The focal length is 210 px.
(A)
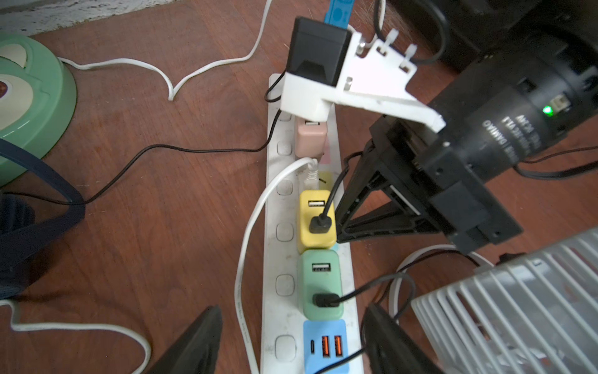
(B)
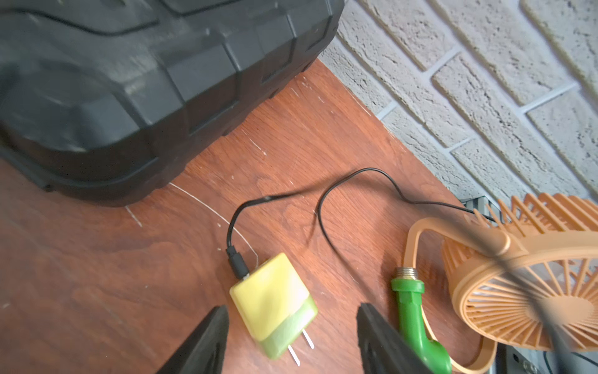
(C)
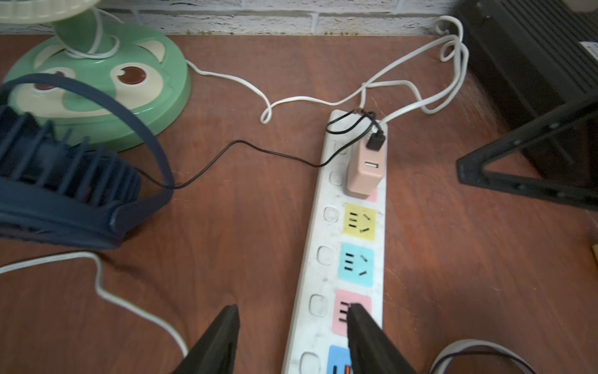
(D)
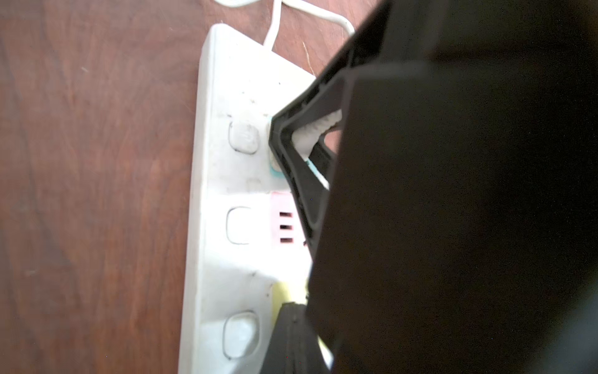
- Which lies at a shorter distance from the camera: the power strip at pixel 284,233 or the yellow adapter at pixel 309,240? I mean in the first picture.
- the yellow adapter
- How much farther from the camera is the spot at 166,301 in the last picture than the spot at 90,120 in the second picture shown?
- 0.8 inches
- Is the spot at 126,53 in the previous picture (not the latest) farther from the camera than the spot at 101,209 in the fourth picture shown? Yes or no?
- yes
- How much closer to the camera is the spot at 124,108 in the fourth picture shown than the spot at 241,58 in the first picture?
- 7.4 inches
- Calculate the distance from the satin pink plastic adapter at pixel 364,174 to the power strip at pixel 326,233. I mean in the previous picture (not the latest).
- 2.6 inches
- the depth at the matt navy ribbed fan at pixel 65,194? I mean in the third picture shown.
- 5.4 inches
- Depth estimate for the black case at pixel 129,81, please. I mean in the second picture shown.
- 3.2 inches
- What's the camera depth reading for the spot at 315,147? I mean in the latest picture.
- 4.2 inches
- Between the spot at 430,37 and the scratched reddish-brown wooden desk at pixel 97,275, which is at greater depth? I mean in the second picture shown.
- the spot at 430,37
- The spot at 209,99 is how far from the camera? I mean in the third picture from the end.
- 4.3 inches
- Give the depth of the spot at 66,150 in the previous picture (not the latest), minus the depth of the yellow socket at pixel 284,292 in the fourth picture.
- 1.9 inches
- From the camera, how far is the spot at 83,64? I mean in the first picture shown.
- 10.8 inches
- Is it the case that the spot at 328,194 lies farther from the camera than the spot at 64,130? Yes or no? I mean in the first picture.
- no
